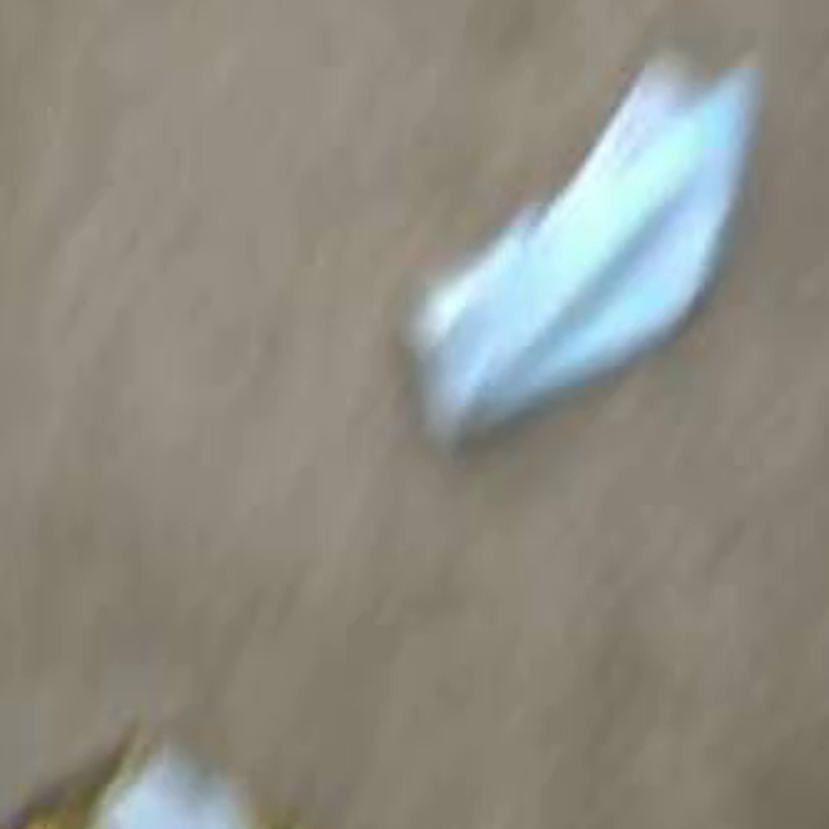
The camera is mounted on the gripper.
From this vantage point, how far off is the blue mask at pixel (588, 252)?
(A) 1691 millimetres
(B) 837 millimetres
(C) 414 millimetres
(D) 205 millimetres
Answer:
(C) 414 millimetres
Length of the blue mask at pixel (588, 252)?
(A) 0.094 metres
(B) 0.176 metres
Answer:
(B) 0.176 metres
